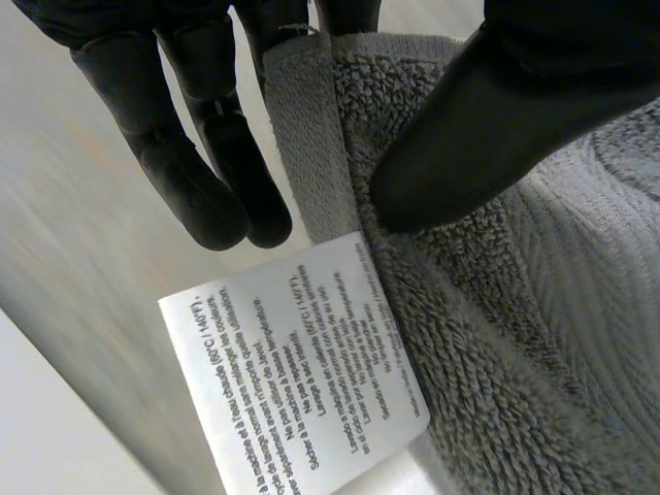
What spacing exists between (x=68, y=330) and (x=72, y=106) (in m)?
0.285

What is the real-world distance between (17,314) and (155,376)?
0.624ft

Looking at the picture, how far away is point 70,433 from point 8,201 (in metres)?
0.295

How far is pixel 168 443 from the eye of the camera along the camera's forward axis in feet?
1.760

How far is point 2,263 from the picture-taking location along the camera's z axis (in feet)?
1.659

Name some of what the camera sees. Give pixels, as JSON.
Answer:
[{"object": "white care label", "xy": [300, 372]}, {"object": "towel", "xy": [516, 341]}]

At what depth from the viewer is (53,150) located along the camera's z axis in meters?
0.503

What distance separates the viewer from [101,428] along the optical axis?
509 mm

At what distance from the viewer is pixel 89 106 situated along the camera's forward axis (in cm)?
50.4

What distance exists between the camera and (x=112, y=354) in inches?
20.70

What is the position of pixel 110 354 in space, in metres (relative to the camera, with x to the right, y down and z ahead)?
(-0.288, 0.135, 0.525)

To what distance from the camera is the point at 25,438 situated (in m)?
0.442

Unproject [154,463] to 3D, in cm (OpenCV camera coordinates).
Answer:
(-23.6, 28.3, 53.4)

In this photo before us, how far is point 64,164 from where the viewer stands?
506mm

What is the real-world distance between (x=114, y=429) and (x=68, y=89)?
43.9 cm
